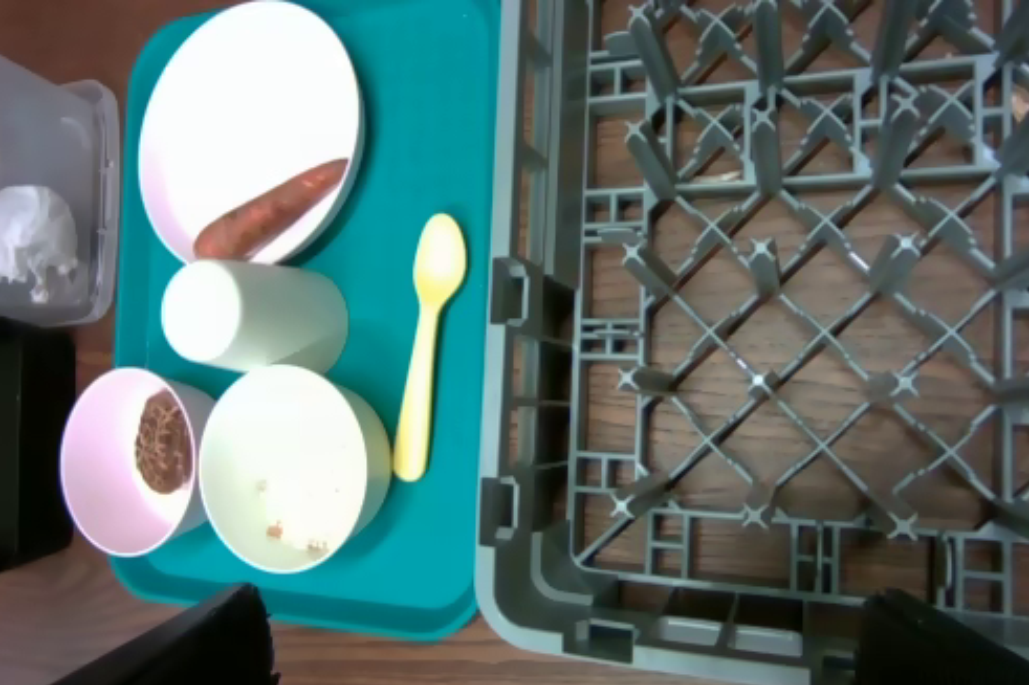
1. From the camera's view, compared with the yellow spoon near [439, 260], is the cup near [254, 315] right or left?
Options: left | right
left
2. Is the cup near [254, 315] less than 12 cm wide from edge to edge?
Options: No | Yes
Yes
